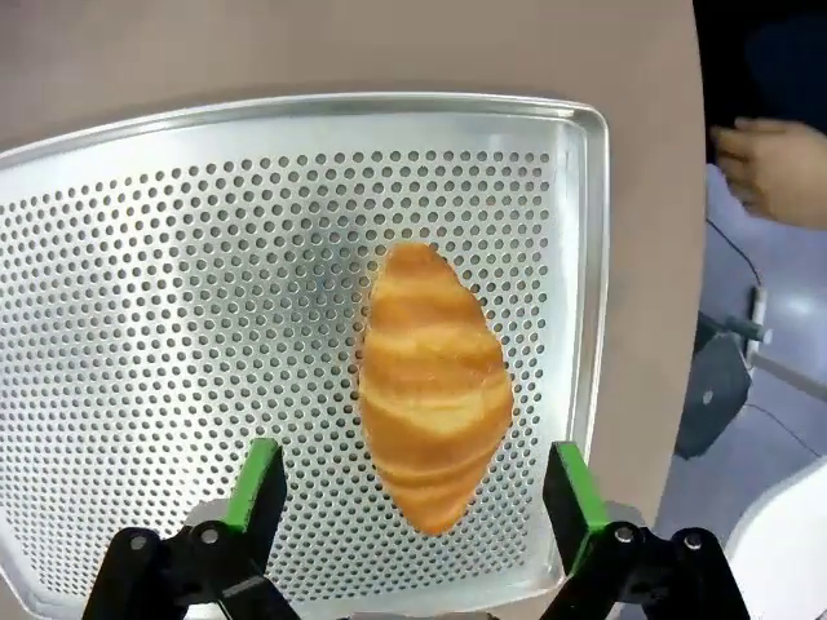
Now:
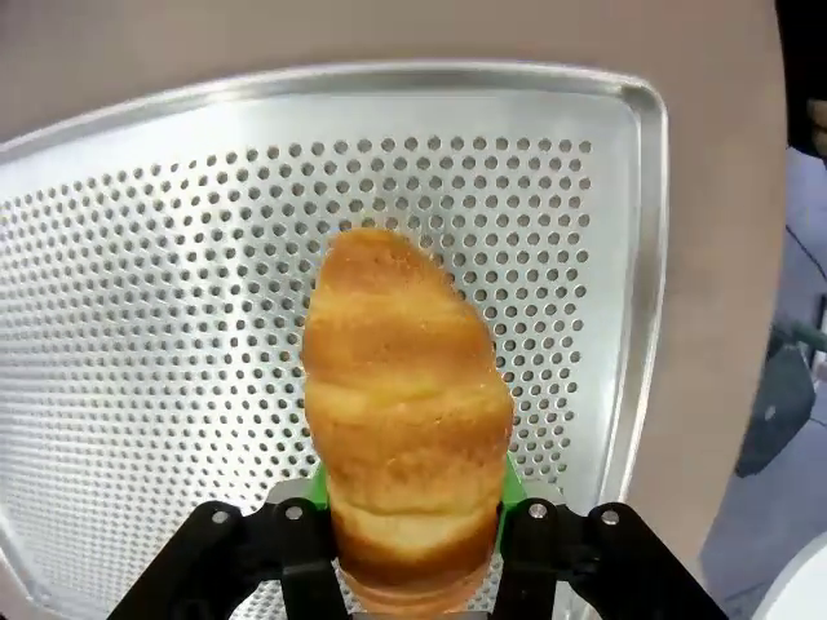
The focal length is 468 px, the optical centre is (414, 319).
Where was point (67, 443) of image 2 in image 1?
[74, 437]
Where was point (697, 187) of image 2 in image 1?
[632, 190]
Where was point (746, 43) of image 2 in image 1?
[675, 69]
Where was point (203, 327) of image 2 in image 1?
[220, 315]
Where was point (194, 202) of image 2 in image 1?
[215, 203]
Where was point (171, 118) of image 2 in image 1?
[196, 127]
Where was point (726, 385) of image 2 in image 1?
[664, 353]
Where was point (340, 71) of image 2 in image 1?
[351, 95]
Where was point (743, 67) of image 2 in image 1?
[672, 90]
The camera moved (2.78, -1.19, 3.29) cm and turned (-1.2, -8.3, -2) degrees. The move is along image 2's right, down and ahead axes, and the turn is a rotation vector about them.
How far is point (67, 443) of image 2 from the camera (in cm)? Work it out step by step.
Match in image 1: (74, 437)
Lens distortion: too large to triangulate
Estimated depth ≈ 19.0 cm
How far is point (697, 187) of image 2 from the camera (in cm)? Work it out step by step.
Match in image 1: (632, 190)
Lens distortion: too large to triangulate
Estimated depth ≈ 16.6 cm
